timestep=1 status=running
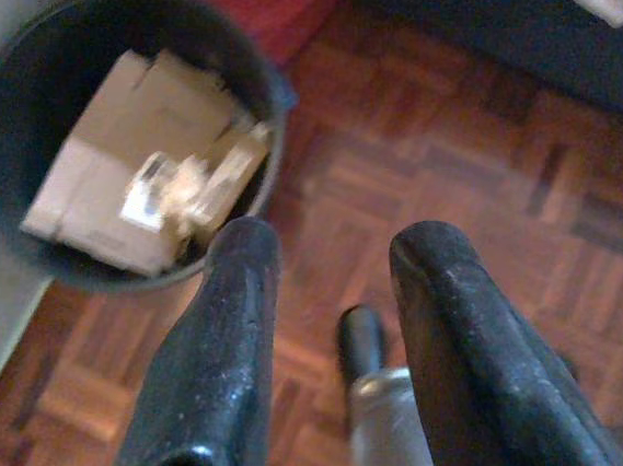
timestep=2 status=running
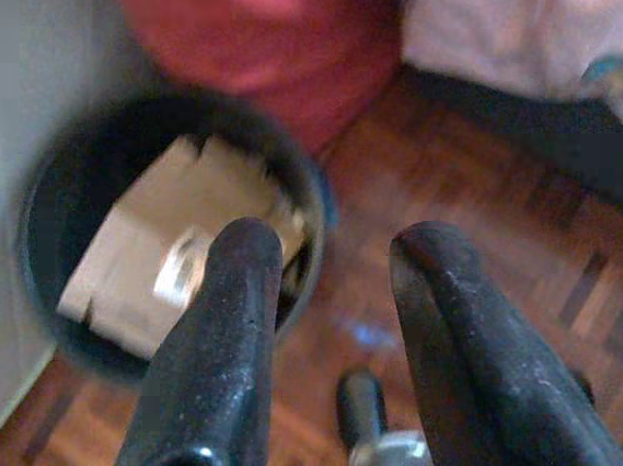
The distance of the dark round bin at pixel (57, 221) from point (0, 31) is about 199 mm.
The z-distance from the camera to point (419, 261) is 88 mm.
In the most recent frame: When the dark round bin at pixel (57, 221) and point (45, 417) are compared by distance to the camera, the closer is the dark round bin at pixel (57, 221).
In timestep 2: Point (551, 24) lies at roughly 381 mm from the camera.
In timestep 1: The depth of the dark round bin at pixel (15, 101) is 459 mm.
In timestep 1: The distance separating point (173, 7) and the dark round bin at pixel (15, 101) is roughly 198 mm.
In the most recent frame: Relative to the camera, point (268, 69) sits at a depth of 443 mm.
